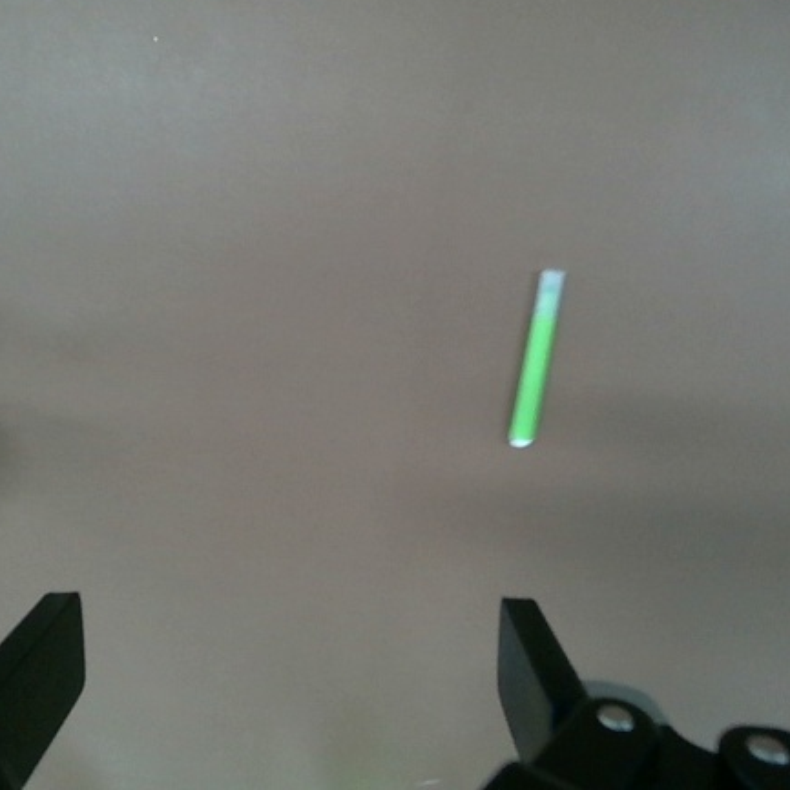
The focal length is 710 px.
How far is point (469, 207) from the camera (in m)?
0.507
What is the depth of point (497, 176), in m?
0.500
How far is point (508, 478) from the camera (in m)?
0.548
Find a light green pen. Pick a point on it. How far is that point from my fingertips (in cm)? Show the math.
Where the fingertips would meet: at (299, 612), depth: about 16.4 cm
Light green pen: at (533, 374), depth: about 52.2 cm
Forward = object depth - fingertip depth = 52.2 - 16.4 = 35.8 cm
Right of the fingertips: about 14.9 cm
Down from the fingertips: about -4.5 cm
Total distance = sqrt(forward^2 + right^2 + down^2) = sqrt(35.8^2 + 14.9^2 + (-4.5)^2) = 39.0 cm
